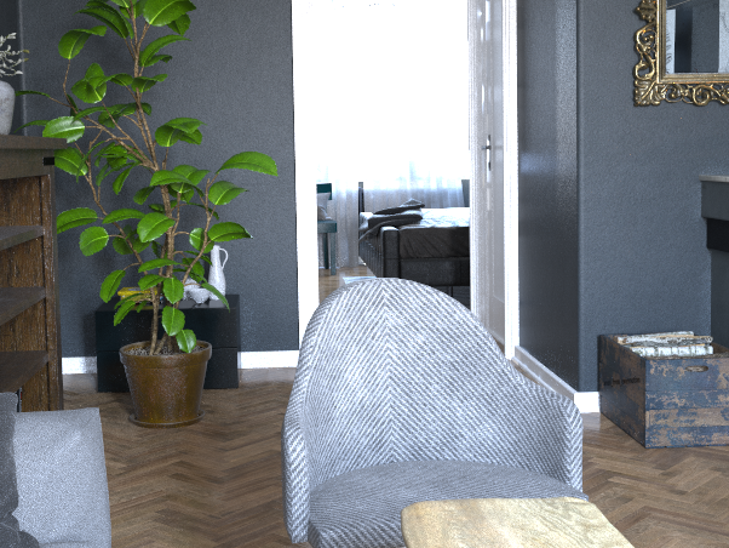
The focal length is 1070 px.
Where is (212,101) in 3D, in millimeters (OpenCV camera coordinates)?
(-768, -872, 5376)

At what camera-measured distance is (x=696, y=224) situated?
177 inches

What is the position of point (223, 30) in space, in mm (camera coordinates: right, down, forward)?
(-710, -1222, 5339)

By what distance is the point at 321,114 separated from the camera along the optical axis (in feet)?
32.5

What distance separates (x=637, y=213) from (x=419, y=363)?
2296 millimetres

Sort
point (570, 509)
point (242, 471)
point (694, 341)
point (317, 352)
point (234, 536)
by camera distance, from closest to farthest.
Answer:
point (570, 509) < point (317, 352) < point (234, 536) < point (242, 471) < point (694, 341)

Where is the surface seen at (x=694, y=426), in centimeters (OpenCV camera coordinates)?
(120, 55, 396)

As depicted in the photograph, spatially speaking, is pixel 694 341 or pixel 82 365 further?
pixel 82 365

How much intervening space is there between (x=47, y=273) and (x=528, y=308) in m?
2.44

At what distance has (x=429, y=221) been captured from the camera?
763cm

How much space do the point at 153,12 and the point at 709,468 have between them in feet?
8.75

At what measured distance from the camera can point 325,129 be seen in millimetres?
9911

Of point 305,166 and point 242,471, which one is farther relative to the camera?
point 305,166

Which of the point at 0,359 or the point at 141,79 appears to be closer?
the point at 0,359

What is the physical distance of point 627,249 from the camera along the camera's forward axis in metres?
4.47

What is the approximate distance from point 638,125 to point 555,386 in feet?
3.95

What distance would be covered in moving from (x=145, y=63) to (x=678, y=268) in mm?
2339

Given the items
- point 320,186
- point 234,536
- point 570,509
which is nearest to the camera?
point 570,509

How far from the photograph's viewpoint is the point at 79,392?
5011mm

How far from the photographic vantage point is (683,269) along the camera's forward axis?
177 inches

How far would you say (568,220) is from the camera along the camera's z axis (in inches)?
181

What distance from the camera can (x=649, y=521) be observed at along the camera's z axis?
3.21m

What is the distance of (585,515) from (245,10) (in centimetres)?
416
